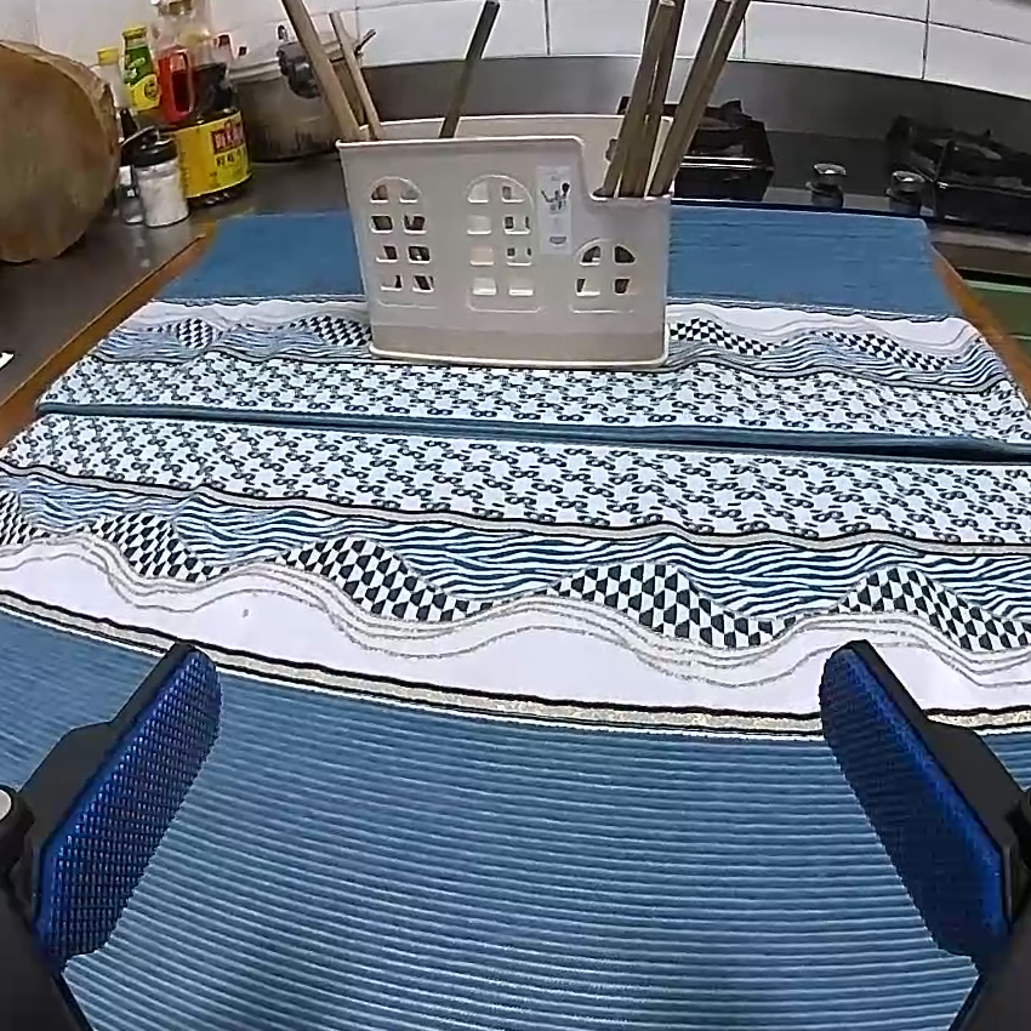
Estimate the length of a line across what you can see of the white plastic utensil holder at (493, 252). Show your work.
Real size: about 18.7 cm
Edges: (355, 241), (667, 241)
Size in pixels = 667 - 355 = 312 px
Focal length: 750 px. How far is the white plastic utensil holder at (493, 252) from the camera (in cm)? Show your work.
Depth = focal length * real size / size in pixels = 750 * 18.7 / 312 = 45.0 cm
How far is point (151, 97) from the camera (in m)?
0.92
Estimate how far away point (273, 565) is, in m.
0.33
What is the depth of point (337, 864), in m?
0.21
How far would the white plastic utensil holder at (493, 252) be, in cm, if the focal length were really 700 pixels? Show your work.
Depth = focal length * real size / size in pixels = 700 * 18.7 / 312 = 42.0 cm
